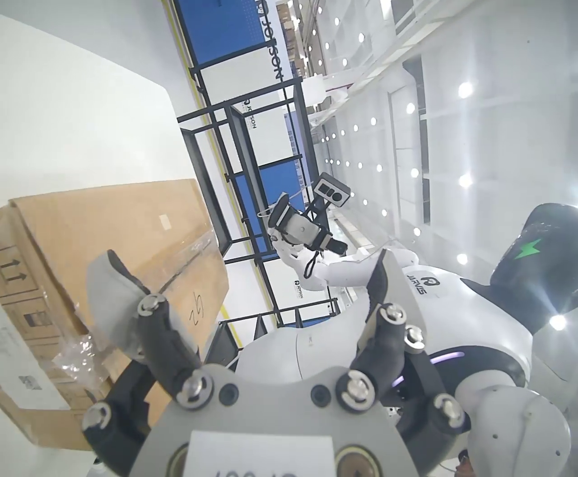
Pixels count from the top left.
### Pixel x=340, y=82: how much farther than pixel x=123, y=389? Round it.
538 cm

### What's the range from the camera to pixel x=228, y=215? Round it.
317 cm

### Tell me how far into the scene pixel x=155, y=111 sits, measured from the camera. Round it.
61 cm

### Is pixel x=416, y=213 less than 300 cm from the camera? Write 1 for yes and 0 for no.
0

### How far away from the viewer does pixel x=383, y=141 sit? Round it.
572 cm

